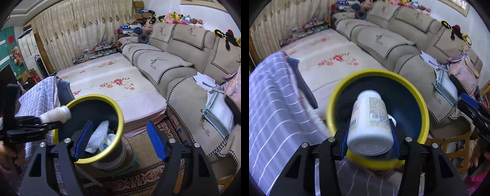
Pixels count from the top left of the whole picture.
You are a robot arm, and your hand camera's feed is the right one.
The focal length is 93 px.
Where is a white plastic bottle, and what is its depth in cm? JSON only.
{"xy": [369, 120], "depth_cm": 8.9}
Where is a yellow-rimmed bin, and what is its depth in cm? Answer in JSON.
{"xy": [424, 108], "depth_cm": 21.1}
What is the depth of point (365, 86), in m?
0.256
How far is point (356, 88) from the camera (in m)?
0.242
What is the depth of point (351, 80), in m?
0.226
